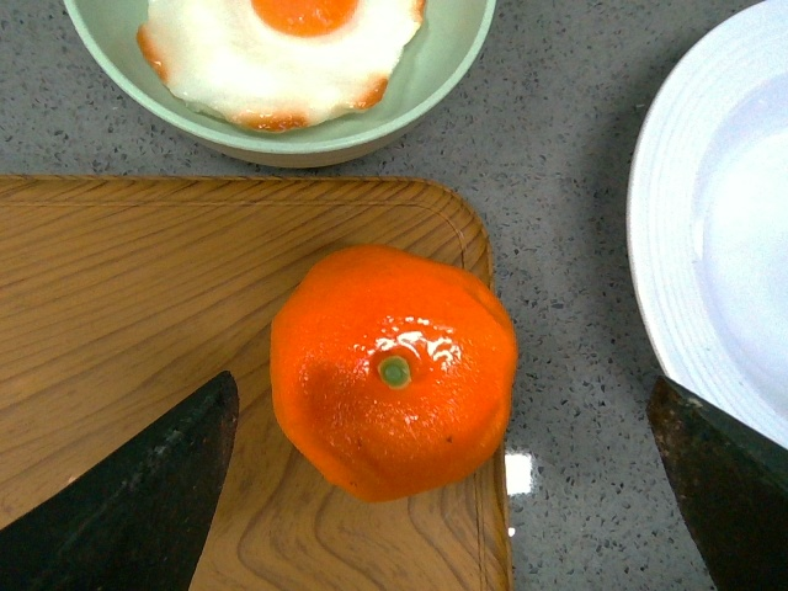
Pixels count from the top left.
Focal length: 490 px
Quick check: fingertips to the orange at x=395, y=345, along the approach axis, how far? approximately 23 mm
